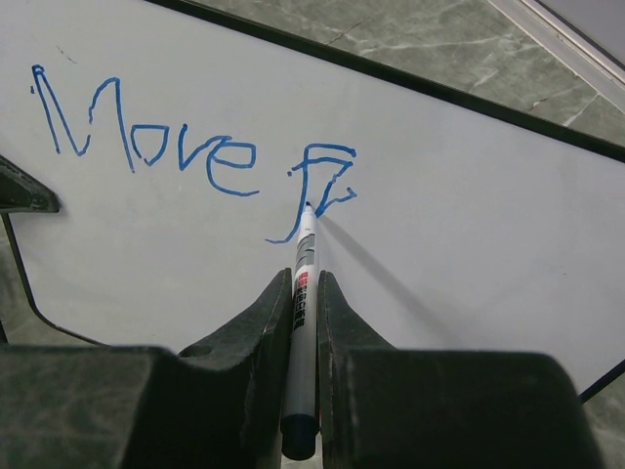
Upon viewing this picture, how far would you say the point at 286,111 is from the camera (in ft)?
0.607

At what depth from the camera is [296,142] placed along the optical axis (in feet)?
0.629

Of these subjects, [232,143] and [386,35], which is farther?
[386,35]

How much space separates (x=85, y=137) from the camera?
0.221 metres

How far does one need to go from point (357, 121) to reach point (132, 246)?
177 mm

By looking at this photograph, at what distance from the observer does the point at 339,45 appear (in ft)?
1.582

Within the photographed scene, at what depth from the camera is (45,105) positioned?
8.46 inches

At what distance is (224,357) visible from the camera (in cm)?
7.0

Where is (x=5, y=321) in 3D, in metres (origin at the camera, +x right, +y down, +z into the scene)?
(-0.376, 0.108, 0.452)

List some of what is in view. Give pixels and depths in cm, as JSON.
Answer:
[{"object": "marker", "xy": [306, 249], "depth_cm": 16.7}]

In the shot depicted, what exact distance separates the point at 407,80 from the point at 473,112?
32mm

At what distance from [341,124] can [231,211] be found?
0.084 meters

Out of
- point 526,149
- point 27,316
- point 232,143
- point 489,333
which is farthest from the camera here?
point 27,316

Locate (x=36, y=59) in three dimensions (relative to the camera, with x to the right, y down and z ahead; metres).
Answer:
(-0.150, -0.092, 0.201)

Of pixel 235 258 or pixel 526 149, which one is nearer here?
pixel 526 149

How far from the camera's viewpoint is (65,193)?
248mm

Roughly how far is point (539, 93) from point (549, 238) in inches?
12.17

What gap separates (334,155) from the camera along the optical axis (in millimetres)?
191
